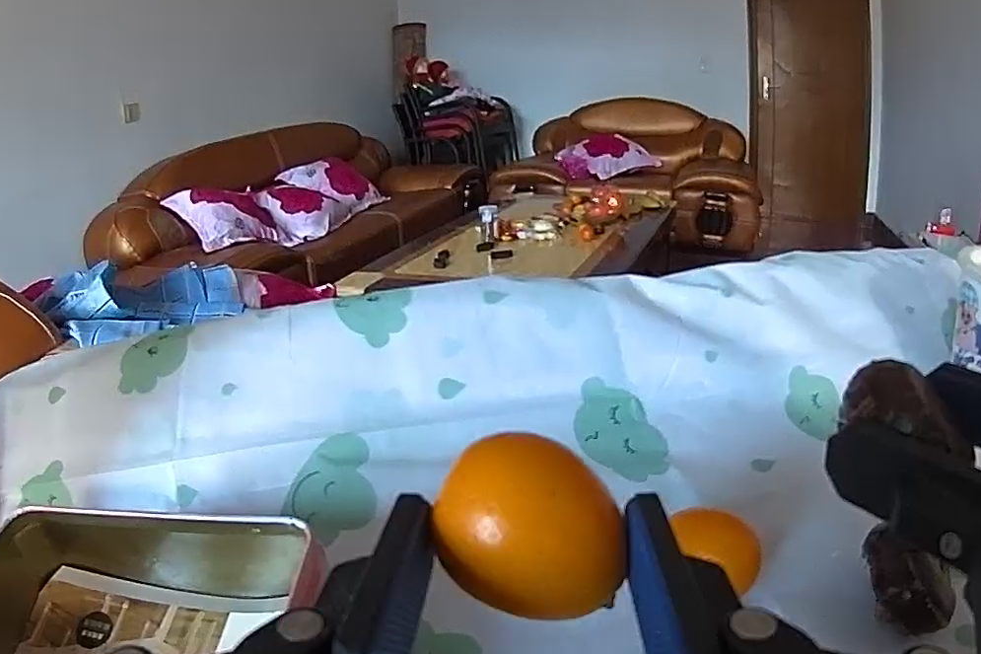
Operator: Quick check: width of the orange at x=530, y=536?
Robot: approximately 3.8 cm
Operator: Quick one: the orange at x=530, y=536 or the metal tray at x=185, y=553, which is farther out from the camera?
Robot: the metal tray
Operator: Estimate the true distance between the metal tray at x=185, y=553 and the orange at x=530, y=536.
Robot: approximately 16.6 cm
